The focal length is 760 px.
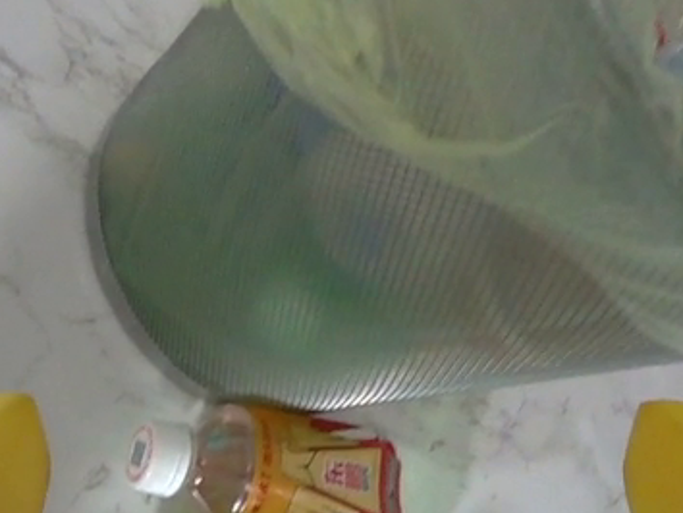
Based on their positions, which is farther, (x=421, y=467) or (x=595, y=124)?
(x=421, y=467)

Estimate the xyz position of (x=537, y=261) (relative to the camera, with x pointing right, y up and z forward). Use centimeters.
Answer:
(5.3, -0.1, 20.7)

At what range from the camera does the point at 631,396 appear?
66.2 cm

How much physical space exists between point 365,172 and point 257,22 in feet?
0.20

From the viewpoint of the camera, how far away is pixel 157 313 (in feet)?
1.13

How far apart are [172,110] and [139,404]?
0.15 metres

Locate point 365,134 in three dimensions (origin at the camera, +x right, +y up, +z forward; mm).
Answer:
(7, 35, 212)

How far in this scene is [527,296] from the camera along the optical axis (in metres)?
0.22

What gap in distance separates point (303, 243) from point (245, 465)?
12.3 centimetres

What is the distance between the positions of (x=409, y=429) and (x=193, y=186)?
24.8cm

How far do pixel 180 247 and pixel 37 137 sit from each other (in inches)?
4.58

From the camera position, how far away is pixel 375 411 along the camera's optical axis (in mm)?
464

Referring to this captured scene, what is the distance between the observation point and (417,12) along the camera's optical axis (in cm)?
18.2

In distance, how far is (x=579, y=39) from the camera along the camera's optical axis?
6.03 inches

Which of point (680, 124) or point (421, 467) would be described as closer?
point (680, 124)

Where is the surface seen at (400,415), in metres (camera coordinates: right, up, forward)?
(0.036, -0.098, 0.477)

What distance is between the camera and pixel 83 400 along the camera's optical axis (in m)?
0.35

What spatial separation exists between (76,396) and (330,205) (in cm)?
17.6

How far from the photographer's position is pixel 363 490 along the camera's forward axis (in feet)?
1.20

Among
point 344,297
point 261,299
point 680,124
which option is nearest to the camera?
point 680,124

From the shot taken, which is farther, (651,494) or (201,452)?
(201,452)

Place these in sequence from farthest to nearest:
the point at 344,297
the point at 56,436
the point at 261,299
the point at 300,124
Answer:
1. the point at 56,436
2. the point at 261,299
3. the point at 344,297
4. the point at 300,124

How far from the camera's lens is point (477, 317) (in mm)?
241
